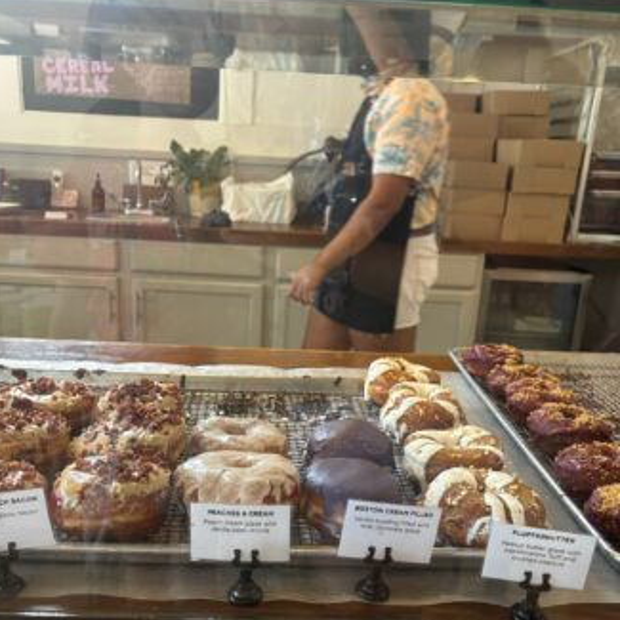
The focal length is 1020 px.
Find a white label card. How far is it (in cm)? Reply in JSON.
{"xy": [538, 556], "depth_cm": 79.3}
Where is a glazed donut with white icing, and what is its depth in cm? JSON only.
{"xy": [237, 479], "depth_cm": 87.4}
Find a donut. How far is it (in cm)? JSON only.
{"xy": [481, 504], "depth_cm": 85.5}
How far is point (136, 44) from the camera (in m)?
1.004
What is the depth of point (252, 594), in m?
0.799
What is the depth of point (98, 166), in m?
1.100
